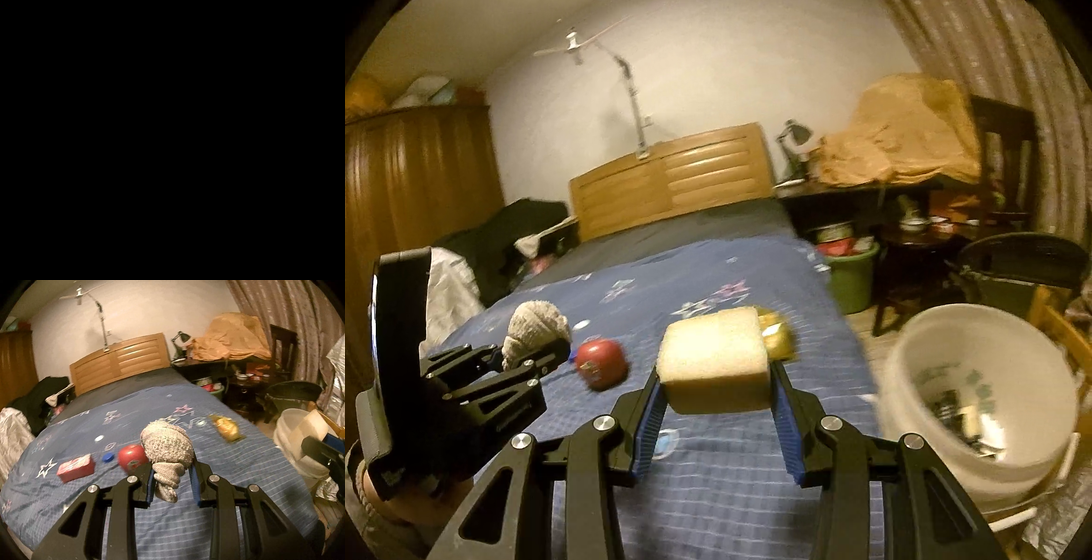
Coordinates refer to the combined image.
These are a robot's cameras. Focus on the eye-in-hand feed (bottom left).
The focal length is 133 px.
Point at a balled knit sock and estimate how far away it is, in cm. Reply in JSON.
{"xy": [166, 444], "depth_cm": 9.9}
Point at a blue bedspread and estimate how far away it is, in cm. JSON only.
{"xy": [248, 465], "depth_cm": 22.8}
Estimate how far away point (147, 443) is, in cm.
10.6
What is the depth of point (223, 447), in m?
0.292
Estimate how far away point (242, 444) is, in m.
0.283
